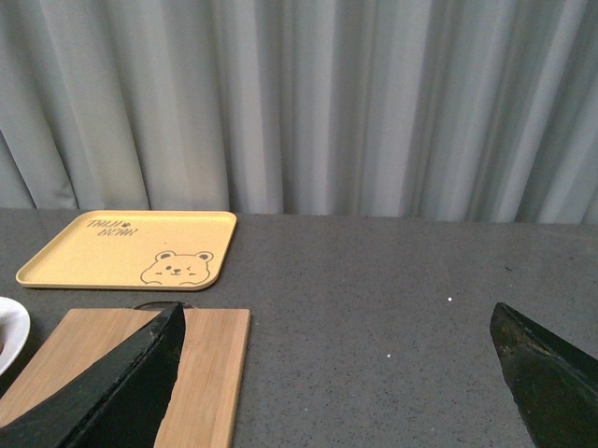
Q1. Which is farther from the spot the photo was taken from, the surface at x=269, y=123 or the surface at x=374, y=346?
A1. The surface at x=269, y=123

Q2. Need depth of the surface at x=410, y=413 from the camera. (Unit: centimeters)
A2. 37.6 cm

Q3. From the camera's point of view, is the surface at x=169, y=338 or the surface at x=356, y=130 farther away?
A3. The surface at x=356, y=130

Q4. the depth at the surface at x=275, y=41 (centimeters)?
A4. 61.5 cm

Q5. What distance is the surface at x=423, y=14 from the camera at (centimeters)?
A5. 56.3 cm

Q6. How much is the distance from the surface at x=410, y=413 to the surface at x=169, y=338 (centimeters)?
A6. 36.0 cm

